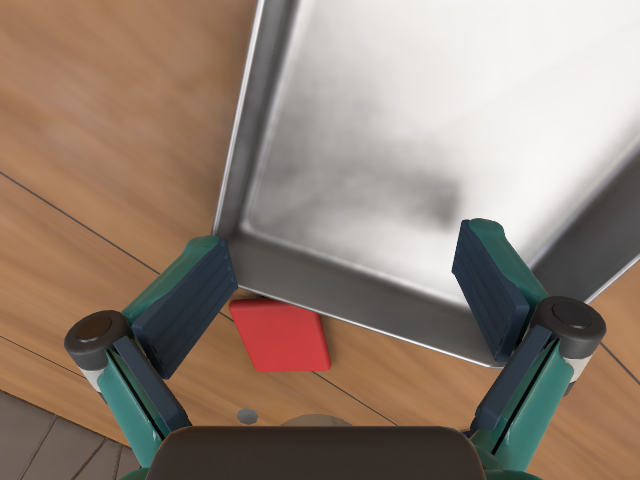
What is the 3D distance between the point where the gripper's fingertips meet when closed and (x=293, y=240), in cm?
3.4

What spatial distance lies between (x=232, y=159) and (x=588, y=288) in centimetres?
13.5

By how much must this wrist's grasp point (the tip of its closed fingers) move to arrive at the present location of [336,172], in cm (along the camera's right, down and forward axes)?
(0.2, -3.2, 0.7)

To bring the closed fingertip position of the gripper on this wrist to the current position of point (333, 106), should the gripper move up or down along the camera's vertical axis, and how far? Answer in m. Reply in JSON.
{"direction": "up", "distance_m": 0.053}

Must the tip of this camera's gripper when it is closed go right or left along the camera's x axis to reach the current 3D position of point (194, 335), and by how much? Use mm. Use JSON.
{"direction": "left", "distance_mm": 46}

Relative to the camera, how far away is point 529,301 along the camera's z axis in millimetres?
96

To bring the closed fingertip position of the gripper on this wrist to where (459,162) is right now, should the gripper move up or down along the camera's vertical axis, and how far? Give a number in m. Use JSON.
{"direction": "up", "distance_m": 0.034}

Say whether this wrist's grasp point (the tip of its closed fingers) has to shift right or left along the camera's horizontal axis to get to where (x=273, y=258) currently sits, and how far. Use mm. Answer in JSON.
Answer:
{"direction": "left", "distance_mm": 26}

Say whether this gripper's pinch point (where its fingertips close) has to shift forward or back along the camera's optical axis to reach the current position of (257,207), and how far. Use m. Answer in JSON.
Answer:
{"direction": "forward", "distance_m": 0.021}

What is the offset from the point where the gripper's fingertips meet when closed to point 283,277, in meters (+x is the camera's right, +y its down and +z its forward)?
(-0.021, 0.013, 0.016)

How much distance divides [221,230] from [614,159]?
14.8cm

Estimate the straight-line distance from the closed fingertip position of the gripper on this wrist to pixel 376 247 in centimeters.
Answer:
3.4

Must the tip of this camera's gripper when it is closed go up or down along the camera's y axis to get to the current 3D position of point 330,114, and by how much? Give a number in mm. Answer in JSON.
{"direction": "up", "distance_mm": 51}

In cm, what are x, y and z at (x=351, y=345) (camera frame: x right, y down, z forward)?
(1.9, 6.3, 20.8)

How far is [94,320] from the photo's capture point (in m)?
0.094

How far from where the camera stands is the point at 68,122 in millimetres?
146

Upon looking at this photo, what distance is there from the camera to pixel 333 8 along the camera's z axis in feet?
0.366

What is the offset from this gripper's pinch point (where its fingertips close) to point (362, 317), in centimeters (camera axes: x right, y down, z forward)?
(1.3, 2.9, 1.3)

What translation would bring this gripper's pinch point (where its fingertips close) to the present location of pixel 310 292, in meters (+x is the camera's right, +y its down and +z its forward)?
(-0.009, 0.019, 0.015)

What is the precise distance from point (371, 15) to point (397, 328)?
118 mm
